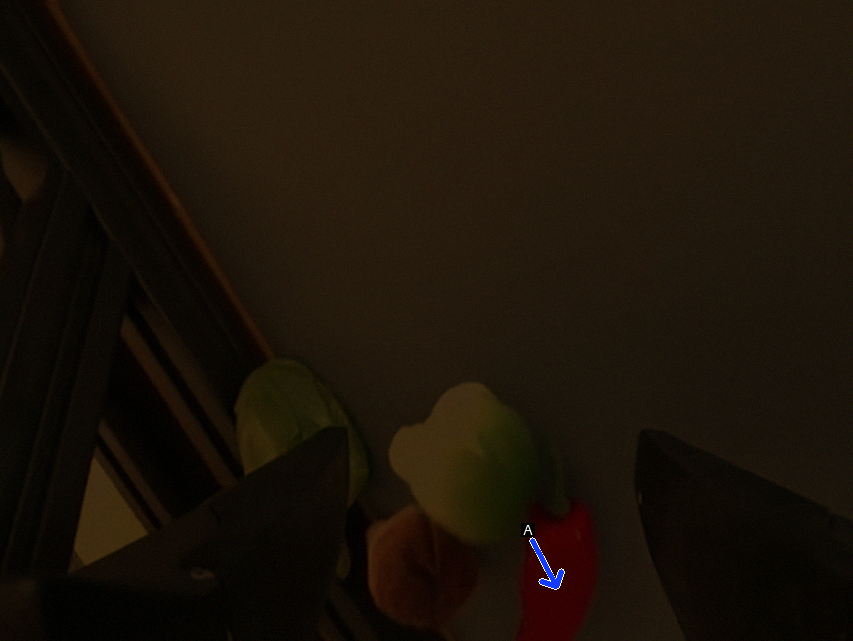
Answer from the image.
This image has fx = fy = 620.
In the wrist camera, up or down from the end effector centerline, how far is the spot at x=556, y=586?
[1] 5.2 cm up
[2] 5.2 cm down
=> [2]
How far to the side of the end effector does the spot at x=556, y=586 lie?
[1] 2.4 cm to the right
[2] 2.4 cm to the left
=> [1]
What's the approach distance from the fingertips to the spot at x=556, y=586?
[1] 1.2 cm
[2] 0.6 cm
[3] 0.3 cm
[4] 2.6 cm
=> [4]
